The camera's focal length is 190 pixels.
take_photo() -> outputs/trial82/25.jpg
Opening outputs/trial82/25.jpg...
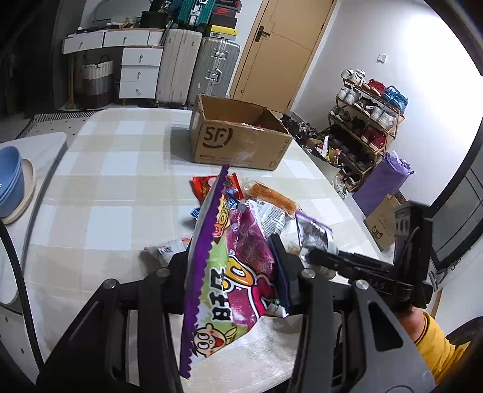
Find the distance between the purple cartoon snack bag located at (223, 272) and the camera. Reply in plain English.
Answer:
I'd estimate 76 mm.
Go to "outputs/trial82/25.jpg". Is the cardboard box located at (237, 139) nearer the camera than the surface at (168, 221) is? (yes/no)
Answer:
no
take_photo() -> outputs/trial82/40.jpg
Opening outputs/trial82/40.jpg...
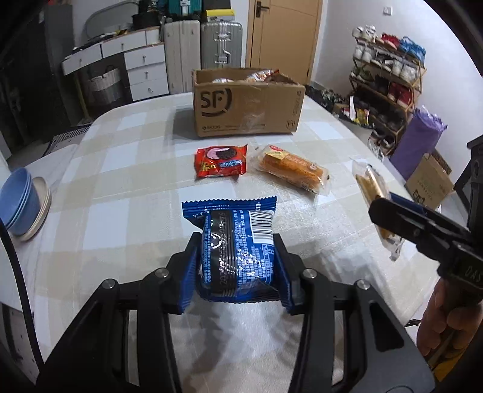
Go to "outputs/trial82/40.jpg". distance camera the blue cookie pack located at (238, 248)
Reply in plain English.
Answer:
I'd estimate 93 mm.
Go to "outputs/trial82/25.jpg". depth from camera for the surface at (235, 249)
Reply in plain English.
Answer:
It's 105 mm away.
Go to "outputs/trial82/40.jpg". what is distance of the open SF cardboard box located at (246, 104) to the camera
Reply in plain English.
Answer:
About 346 mm from the camera.
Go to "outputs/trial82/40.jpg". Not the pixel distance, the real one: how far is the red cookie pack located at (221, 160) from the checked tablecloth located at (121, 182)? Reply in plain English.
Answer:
Around 197 mm, point to point.
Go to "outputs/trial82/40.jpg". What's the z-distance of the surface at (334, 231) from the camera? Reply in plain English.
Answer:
That's 245 mm.
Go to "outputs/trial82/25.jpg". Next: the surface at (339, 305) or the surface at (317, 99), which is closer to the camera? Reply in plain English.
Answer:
I'd say the surface at (339, 305).
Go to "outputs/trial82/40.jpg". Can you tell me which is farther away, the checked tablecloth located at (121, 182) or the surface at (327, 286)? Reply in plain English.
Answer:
The checked tablecloth located at (121, 182) is the more distant one.
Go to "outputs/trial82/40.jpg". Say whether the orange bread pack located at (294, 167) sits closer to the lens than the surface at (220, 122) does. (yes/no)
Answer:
yes
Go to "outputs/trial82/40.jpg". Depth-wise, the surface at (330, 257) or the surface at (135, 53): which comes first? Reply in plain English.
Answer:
The surface at (330, 257).
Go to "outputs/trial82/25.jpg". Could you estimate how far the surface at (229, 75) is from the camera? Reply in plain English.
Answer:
The surface at (229, 75) sits about 1710 mm away.
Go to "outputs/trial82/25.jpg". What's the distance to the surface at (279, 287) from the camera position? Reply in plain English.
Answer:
86 mm.
